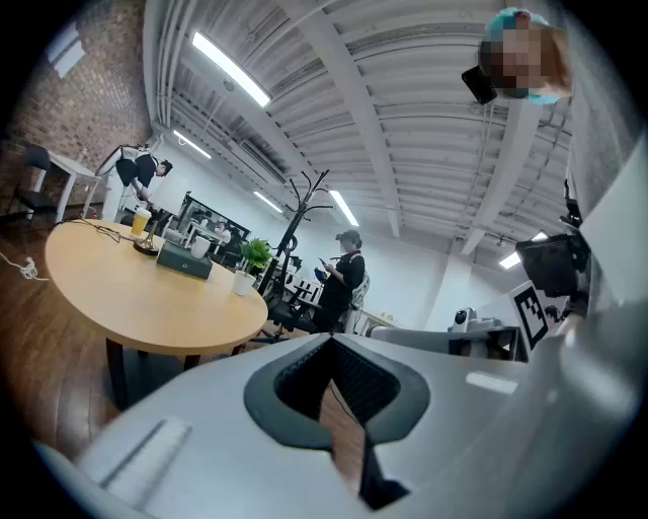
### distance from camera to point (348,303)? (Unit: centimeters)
149.1 cm

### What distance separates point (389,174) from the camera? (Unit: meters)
2.142 m

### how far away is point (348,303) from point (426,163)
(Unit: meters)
2.112 m

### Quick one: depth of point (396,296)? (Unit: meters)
3.328 m

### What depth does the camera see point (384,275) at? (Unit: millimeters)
3582 mm

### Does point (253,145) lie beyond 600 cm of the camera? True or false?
false

